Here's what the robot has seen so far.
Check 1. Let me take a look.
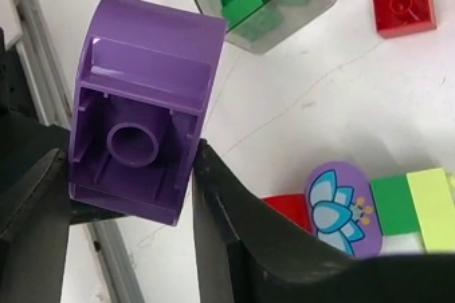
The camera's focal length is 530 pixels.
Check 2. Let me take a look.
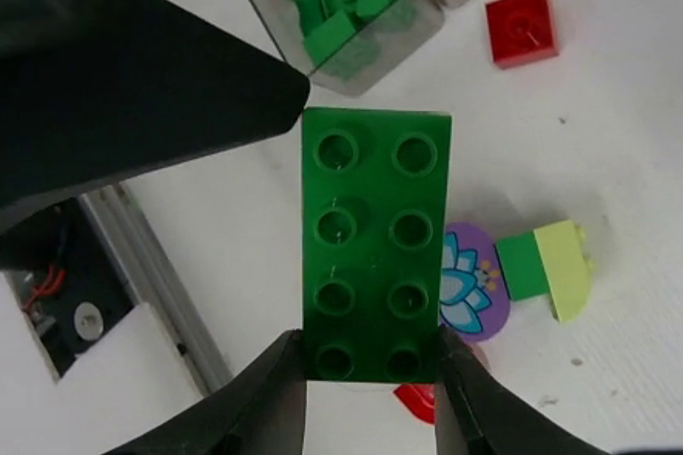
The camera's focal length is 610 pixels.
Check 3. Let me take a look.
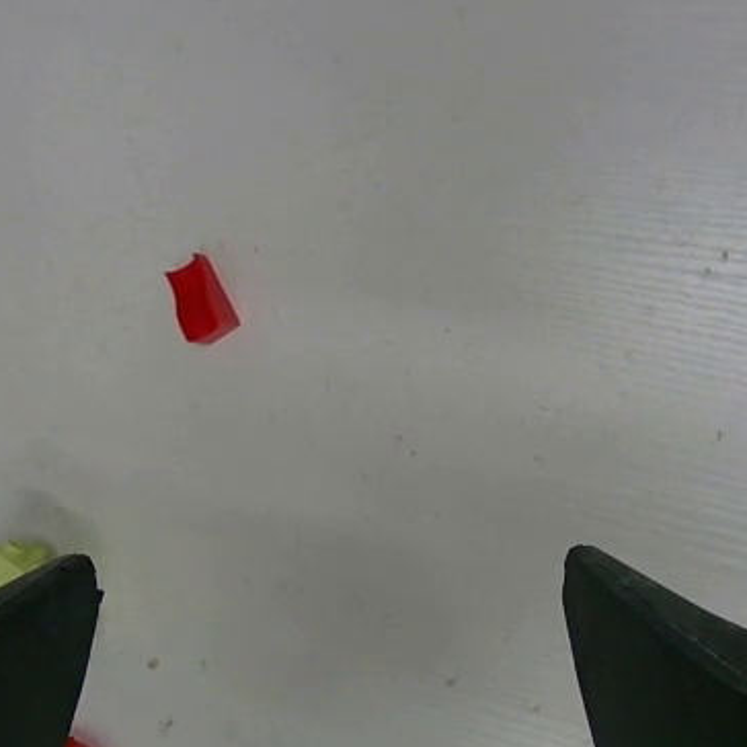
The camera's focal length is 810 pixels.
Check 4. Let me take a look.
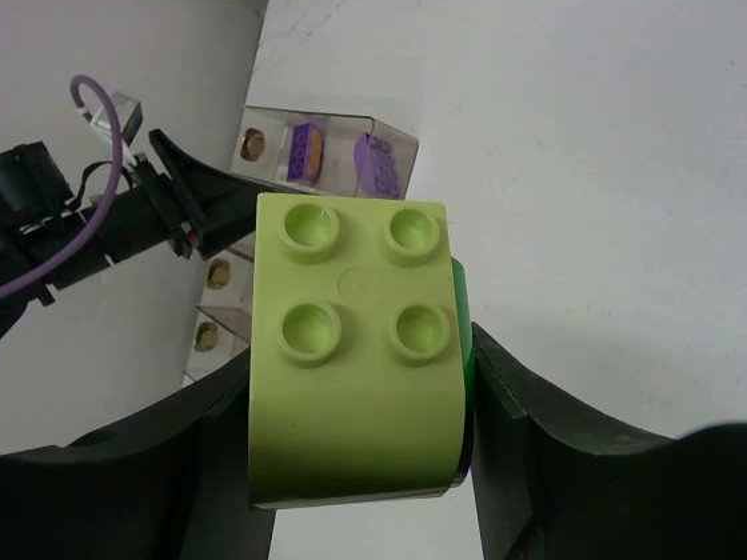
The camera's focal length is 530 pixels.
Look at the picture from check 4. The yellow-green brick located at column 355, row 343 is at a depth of 101 mm.
